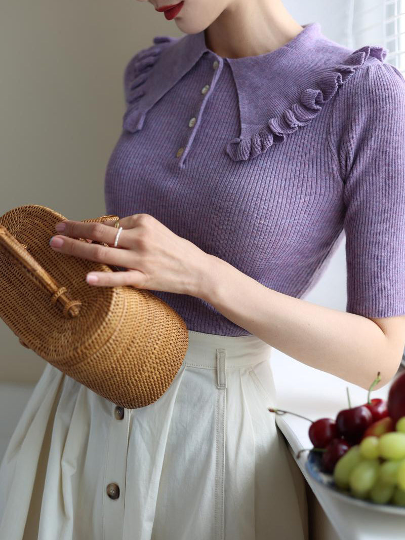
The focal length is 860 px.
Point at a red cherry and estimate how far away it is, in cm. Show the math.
Pixel: (354, 423)
Opposite edges: (343, 436), (365, 407)
Apparent size = √((365 − 343)² + (436 − 407)²) = 36 px
True size ≈ 2.3 cm
Depth = focal length × true size ÷ apparent size = 860 × 2.3 ÷ 36 = 54.9 cm
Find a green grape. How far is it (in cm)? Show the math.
Pixel: (346, 466)
Opposite edges: (337, 485), (357, 444)
Apparent size = √((357 − 337)² + (485 − 444)²) = 46 px
True size ≈ 2.7 cm
Depth = focal length × true size ÷ apparent size = 860 × 2.7 ÷ 46 = 50.5 cm
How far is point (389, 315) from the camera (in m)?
0.667
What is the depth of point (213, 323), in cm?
72.6
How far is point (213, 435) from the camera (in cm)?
69.3
